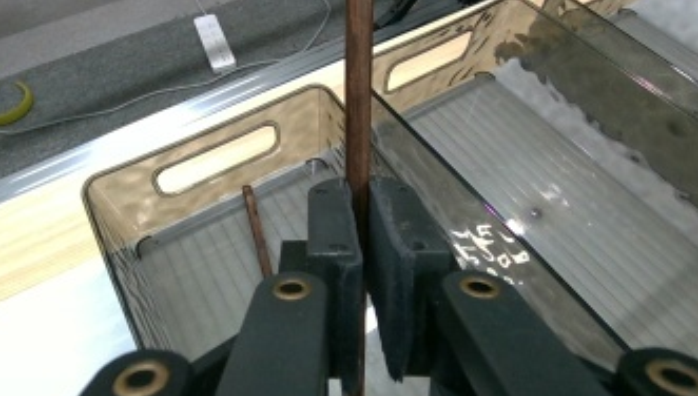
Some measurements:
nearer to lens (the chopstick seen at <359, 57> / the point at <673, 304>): The chopstick seen at <359, 57>
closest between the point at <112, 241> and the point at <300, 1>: The point at <112, 241>
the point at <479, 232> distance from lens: 26 centimetres
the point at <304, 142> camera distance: 32 centimetres
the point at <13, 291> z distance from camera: 29 centimetres
